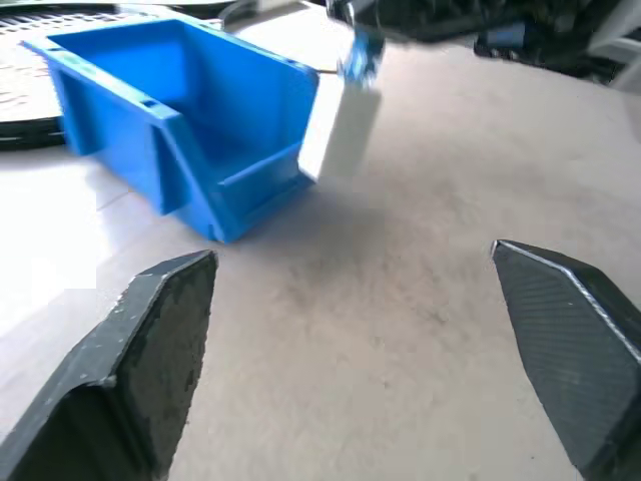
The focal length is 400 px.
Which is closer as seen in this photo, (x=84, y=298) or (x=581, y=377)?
(x=581, y=377)

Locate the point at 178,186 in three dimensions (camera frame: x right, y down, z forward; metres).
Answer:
(-0.074, -0.029, 0.206)

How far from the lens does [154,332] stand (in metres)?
0.07

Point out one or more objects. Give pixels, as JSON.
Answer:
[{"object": "coupler", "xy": [341, 135]}]

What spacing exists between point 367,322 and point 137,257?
12.5 centimetres

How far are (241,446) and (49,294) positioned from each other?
0.378 feet

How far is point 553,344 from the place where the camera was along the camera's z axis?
7.6 centimetres

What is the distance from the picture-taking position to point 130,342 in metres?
0.06

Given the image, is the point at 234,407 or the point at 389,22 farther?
the point at 234,407

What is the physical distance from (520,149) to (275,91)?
258mm

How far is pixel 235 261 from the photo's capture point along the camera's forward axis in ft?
0.75

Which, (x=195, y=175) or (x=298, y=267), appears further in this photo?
(x=298, y=267)

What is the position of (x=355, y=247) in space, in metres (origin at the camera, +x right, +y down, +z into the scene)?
(0.021, 0.003, 0.248)

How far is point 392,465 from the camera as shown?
0.16m

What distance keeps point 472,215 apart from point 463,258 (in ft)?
0.16

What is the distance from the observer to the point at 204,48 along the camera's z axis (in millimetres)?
275

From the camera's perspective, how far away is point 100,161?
256mm

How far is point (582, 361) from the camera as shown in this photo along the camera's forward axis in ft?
0.22
